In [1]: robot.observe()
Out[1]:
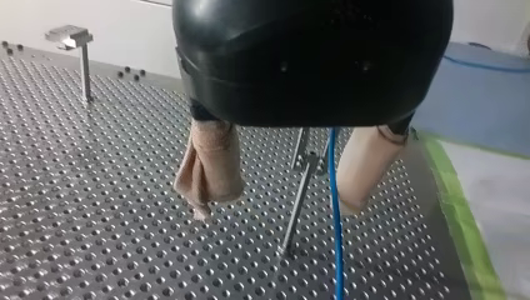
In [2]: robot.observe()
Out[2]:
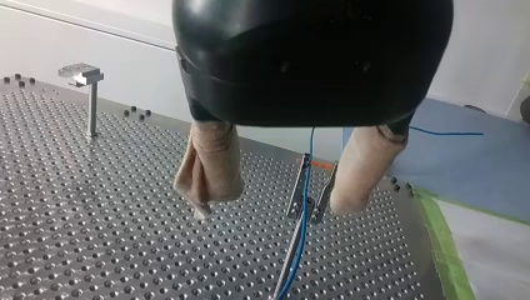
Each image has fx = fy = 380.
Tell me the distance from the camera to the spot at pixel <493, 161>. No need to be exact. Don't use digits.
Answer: ninety-two centimetres
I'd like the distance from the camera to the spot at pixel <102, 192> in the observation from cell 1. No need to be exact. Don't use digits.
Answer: forty-three centimetres
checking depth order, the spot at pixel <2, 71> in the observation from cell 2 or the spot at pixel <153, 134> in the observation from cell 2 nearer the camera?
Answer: the spot at pixel <153, 134> in the observation from cell 2
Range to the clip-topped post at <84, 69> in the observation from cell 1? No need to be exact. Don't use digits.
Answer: fifty-eight centimetres
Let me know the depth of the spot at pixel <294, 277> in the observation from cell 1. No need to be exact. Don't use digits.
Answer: thirty-seven centimetres
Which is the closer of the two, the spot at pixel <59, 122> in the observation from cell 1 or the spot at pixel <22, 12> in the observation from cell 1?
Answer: the spot at pixel <59, 122> in the observation from cell 1
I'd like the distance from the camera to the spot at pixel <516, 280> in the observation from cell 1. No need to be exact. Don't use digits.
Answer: forty-three centimetres
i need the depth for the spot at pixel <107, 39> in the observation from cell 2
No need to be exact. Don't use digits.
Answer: one hundred fourteen centimetres
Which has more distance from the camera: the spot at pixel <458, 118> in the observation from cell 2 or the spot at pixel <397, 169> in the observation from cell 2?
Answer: the spot at pixel <458, 118> in the observation from cell 2
